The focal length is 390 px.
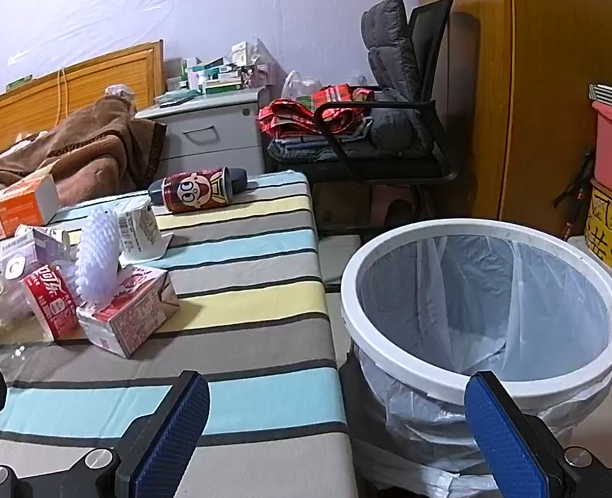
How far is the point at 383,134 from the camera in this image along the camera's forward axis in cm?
93.6

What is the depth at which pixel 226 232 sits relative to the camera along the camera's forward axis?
0.436 meters

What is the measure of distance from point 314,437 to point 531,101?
86.8cm

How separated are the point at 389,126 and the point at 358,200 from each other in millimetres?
596

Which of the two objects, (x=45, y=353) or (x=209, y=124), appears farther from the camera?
(x=209, y=124)

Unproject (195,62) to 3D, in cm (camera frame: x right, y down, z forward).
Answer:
(-45.4, -75.8, 142.8)

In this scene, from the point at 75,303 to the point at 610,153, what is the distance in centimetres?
100.6

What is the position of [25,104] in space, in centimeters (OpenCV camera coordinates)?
(-130.8, -69.0, 139.9)

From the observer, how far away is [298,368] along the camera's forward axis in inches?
9.54

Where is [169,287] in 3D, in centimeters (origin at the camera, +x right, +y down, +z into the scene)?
(-11.0, 3.0, 30.1)

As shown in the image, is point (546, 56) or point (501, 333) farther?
point (546, 56)

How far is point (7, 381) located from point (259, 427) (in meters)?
0.221

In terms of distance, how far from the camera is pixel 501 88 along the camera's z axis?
0.775 meters

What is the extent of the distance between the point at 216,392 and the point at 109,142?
0.999m

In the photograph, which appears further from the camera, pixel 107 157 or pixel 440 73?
pixel 440 73

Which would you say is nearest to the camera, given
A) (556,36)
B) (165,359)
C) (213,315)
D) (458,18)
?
(165,359)

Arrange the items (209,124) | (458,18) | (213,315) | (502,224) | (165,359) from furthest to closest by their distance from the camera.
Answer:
(209,124), (458,18), (502,224), (213,315), (165,359)

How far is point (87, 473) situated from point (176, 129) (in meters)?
1.182

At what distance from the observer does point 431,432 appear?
22.2cm

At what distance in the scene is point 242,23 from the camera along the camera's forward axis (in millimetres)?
1384

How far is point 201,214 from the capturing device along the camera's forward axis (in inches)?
19.24

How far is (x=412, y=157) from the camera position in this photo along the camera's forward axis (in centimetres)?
95.7

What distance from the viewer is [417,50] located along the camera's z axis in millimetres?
926
